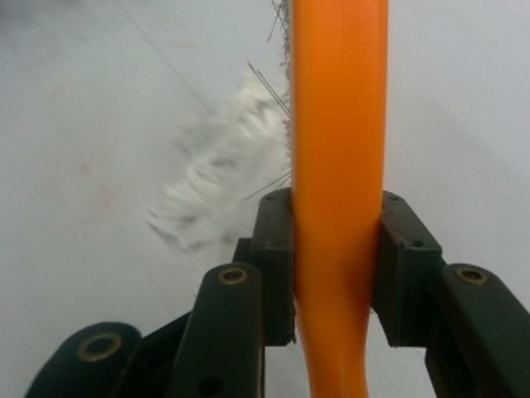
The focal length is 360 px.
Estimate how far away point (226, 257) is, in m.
0.209
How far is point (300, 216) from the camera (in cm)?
9.0
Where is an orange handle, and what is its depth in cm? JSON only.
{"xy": [338, 27], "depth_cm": 8.0}
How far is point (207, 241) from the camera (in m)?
0.214
